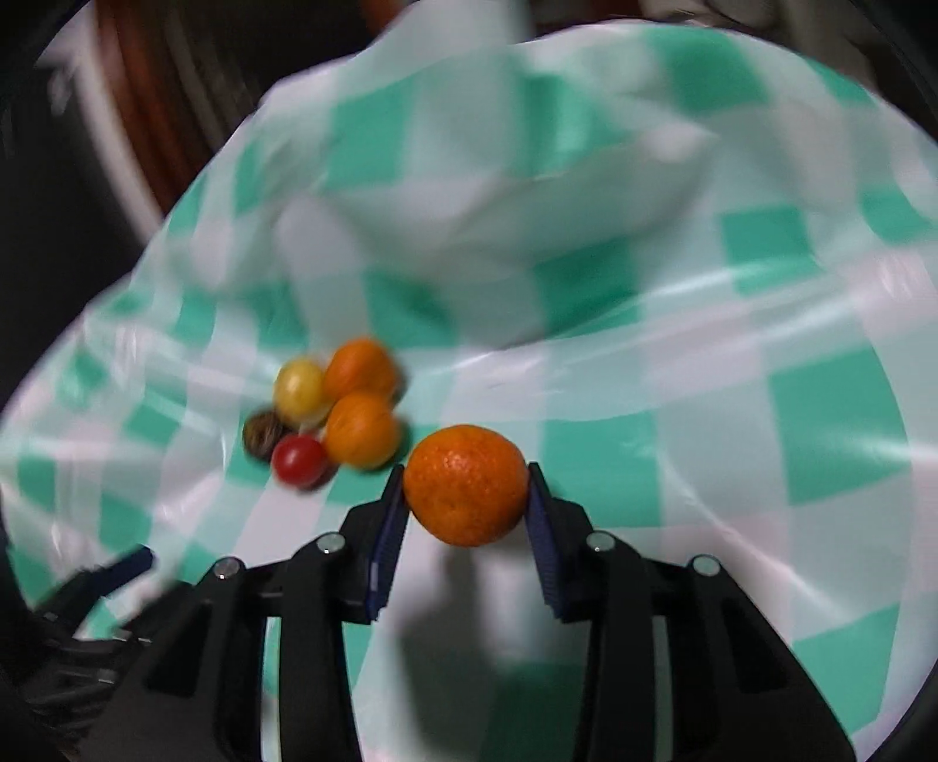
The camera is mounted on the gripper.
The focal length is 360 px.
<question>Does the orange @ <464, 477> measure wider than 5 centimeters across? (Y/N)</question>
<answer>N</answer>
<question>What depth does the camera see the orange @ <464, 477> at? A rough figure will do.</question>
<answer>0.09 meters</answer>
